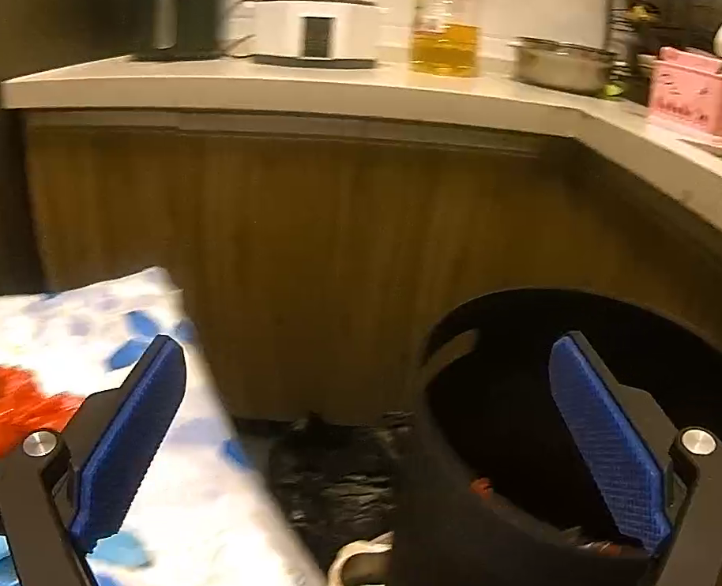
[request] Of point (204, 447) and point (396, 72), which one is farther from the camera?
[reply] point (396, 72)
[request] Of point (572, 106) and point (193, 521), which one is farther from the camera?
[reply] point (572, 106)
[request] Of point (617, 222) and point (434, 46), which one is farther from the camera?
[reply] point (434, 46)
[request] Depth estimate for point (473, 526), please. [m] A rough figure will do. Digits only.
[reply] 0.19
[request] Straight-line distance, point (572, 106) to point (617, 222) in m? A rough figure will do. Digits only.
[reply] 0.21
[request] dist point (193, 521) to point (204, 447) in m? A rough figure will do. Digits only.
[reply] 0.06
